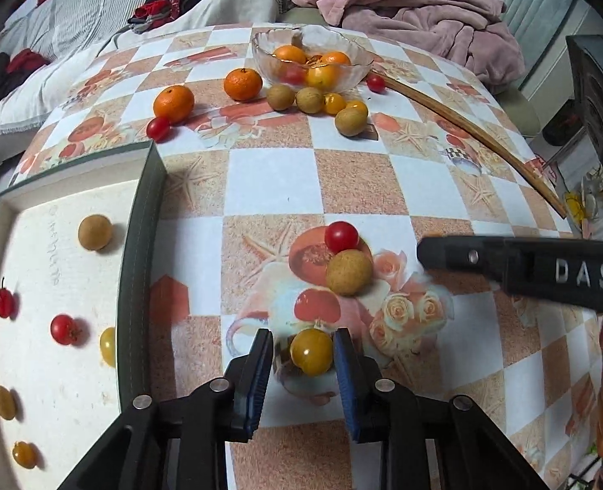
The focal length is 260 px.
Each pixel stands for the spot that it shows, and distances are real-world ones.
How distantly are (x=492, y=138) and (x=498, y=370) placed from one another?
27.9 cm

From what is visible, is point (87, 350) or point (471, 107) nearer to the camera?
point (87, 350)

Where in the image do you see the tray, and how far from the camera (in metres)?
[142, 251], 0.129 metres

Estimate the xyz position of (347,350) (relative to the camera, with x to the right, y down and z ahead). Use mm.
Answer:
(18, 41, 94)

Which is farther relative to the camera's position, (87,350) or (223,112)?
(223,112)

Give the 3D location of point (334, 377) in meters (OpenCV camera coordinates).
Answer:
(0.018, 0.072, 0.128)

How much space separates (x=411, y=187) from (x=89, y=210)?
0.844ft

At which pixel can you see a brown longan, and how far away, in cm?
(348, 272), 13.4 cm

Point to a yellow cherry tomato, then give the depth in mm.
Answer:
(312, 352), 104 mm

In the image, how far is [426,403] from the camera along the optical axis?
0.06 m

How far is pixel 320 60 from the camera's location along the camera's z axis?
0.23 m

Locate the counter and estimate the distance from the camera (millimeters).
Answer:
(272, 184), 179 millimeters

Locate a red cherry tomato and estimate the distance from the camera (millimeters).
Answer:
(342, 237), 148 millimeters

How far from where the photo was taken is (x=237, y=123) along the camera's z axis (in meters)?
0.21

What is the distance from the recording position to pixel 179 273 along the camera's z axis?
0.469 ft

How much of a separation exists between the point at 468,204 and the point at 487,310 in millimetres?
98

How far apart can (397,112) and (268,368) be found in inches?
10.79

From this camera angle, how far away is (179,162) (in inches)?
7.10

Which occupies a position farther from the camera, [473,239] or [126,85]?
[126,85]

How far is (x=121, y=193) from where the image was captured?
0.525ft

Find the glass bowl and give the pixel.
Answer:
(356, 64)

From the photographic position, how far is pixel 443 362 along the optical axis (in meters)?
0.14

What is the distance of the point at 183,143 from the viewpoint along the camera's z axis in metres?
0.19
